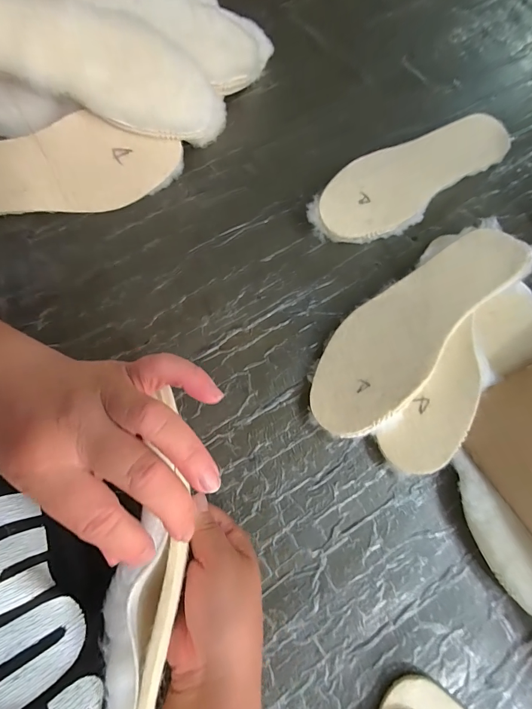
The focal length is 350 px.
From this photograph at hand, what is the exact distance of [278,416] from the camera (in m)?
0.334

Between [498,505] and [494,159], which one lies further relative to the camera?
[494,159]

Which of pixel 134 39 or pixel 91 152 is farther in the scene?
pixel 91 152

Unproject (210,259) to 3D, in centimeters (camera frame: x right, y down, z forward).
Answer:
(-5.9, -10.0, 37.6)

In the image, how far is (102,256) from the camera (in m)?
0.367

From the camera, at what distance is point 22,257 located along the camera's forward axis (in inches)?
14.32

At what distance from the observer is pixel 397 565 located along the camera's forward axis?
0.988ft

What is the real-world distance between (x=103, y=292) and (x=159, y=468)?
0.251 metres

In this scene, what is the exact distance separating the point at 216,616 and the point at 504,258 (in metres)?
0.371

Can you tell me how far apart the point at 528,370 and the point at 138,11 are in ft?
1.648

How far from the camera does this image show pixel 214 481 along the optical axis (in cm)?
16.9

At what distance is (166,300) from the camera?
1.178 ft

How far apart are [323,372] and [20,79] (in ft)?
1.271

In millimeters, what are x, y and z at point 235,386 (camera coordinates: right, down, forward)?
(-29, 31, 339)

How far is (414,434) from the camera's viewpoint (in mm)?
310

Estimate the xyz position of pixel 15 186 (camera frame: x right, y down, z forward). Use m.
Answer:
(-0.245, -0.164, 0.347)

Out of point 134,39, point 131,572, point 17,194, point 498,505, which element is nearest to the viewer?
point 131,572

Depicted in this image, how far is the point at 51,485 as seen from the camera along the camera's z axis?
0.511ft

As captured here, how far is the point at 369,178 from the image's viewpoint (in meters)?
0.391

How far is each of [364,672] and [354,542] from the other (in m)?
0.091

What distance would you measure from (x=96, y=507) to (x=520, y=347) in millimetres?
381

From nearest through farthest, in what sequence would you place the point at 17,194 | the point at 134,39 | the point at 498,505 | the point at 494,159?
the point at 498,505 < the point at 134,39 < the point at 17,194 < the point at 494,159

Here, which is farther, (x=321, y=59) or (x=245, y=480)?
(x=321, y=59)
